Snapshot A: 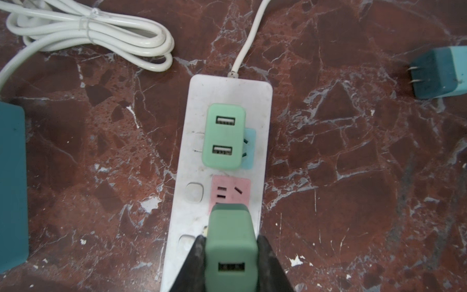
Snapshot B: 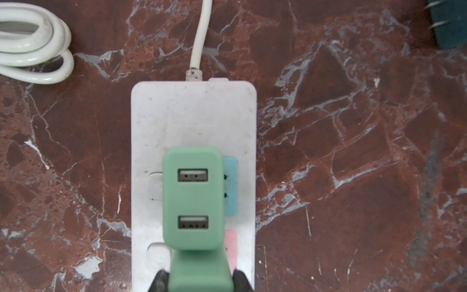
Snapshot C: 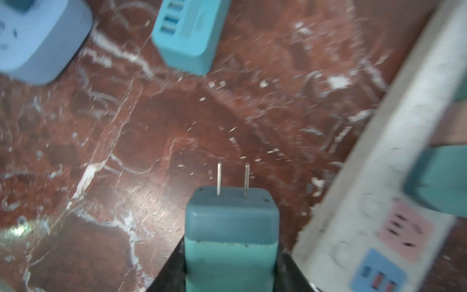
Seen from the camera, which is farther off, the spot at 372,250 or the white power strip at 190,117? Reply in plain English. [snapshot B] Farther: the spot at 372,250
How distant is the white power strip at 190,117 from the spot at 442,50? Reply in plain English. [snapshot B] roughly 19.1cm
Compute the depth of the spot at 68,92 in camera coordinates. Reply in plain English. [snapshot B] Maybe 15.1cm.
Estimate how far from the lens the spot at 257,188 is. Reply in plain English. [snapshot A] That's 15.4cm.
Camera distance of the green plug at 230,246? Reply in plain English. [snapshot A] Around 8.2cm.
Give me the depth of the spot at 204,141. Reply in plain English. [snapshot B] 13.3cm or so.
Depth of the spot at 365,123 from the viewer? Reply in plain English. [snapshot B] It's roughly 18.2cm from the lens.
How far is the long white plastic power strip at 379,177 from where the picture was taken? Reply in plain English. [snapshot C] It's roughly 13.3cm from the lens.
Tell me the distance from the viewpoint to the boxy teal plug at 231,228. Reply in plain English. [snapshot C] The camera is 7.0cm from the boxy teal plug at 231,228.
